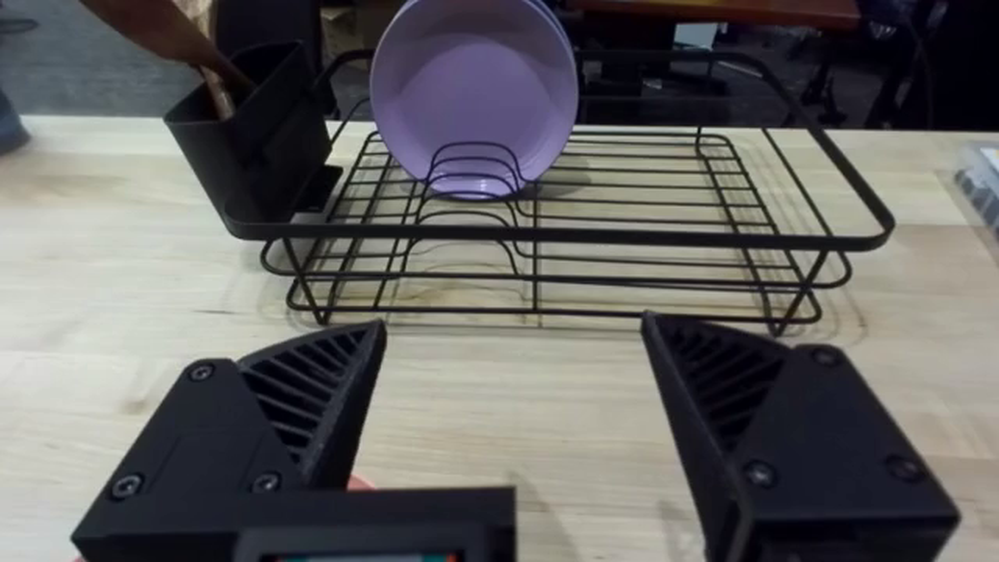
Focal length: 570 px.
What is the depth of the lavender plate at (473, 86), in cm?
47.4
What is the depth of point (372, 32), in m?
2.767
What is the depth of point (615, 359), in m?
0.373
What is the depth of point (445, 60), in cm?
46.5
